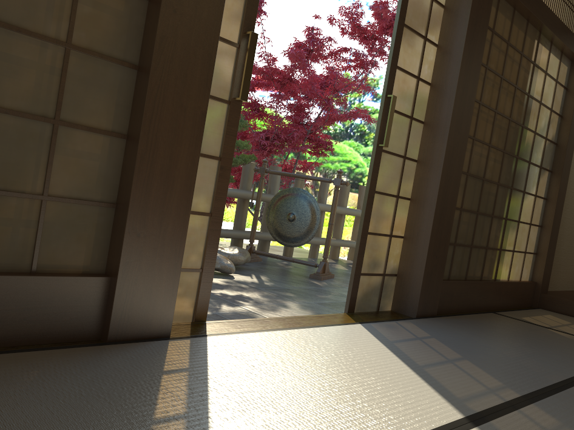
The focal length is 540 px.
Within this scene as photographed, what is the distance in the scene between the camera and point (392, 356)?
2.33 meters

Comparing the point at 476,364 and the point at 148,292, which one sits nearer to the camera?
the point at 148,292

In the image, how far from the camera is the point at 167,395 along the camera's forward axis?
1.52m

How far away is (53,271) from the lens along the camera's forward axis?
1827 mm

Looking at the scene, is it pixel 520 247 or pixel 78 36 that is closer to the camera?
pixel 78 36

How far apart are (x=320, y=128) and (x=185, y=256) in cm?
511

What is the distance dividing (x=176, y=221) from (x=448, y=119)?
201 centimetres

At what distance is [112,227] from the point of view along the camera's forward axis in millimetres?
1949

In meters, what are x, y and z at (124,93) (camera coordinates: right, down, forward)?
(-0.58, -0.43, 1.91)

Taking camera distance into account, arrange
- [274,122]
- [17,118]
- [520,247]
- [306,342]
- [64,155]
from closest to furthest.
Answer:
[17,118] → [64,155] → [306,342] → [520,247] → [274,122]

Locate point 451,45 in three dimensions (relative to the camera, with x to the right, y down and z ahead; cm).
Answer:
(103, -106, 335)

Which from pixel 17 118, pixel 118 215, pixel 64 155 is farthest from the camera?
pixel 118 215

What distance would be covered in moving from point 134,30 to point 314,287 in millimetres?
3011

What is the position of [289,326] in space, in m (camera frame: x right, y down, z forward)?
(0.01, 0.54, 2.59)

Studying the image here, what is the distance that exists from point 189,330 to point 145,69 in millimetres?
1056

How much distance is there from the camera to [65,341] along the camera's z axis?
1.84 metres

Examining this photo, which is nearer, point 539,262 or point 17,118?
point 17,118

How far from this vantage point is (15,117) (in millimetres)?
1675

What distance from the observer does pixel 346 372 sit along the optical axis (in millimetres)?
1994

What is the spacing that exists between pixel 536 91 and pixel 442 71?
1432 millimetres

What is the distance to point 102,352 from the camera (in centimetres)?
178

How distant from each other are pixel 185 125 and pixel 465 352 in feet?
5.64

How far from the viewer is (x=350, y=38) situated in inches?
306
